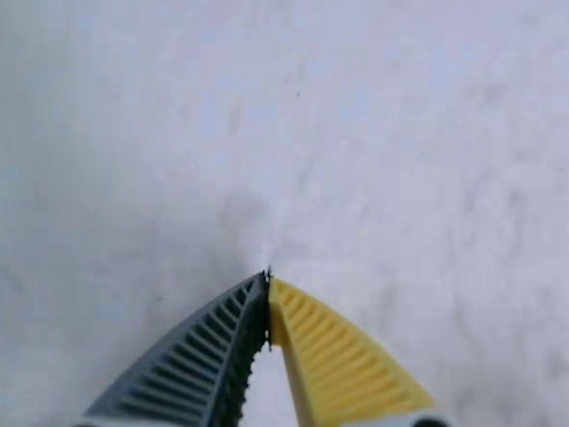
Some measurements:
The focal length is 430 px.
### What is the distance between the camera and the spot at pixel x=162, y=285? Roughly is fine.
Approximately 0.14 m.

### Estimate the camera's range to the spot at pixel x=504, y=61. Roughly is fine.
Around 0.15 m.

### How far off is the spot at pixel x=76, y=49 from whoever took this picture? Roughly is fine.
Close to 0.15 m.

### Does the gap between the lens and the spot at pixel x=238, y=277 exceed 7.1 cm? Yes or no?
yes

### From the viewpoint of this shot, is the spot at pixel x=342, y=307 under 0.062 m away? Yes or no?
no

